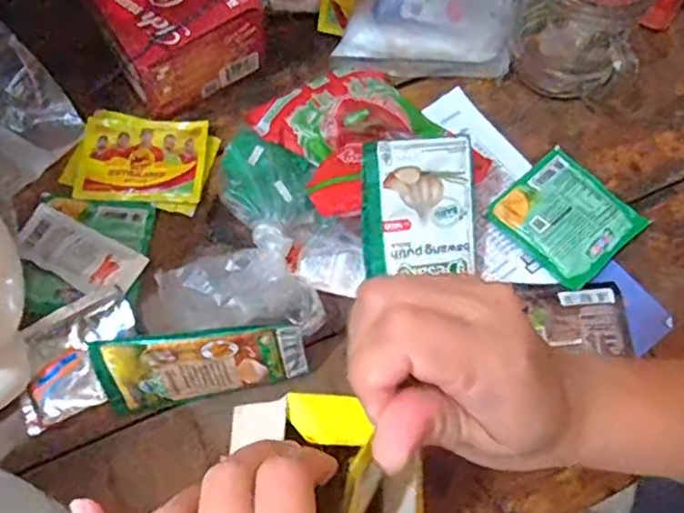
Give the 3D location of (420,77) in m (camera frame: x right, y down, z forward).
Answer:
(0.055, -0.124, 0.460)

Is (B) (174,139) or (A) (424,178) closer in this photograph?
(A) (424,178)

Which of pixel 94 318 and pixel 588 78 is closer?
pixel 94 318

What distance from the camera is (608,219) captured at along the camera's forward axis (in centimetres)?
41.2

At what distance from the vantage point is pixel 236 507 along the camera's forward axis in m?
0.214

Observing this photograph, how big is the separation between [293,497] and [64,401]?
202mm

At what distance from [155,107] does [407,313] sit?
29.3cm

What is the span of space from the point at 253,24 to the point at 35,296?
0.209 metres

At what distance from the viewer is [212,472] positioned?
221 millimetres

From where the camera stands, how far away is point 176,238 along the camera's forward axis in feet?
1.339

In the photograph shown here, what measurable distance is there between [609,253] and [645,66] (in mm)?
159

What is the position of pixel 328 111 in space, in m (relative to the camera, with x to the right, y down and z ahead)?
(-0.008, -0.089, 0.406)

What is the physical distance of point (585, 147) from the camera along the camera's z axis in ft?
1.470

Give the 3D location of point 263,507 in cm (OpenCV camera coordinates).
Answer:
(-2.5, 8.0, 21.2)

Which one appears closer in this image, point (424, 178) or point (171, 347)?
point (171, 347)

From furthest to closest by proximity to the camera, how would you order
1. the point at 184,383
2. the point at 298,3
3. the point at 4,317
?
the point at 298,3 → the point at 184,383 → the point at 4,317

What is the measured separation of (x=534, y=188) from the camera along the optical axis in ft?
1.385

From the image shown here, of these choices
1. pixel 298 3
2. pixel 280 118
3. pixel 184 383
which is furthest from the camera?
pixel 298 3

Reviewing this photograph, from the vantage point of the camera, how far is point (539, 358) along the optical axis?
22.8 centimetres

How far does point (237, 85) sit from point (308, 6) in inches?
3.19

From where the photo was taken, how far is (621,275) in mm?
399

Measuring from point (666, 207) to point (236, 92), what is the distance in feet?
0.963

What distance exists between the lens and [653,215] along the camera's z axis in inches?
16.66
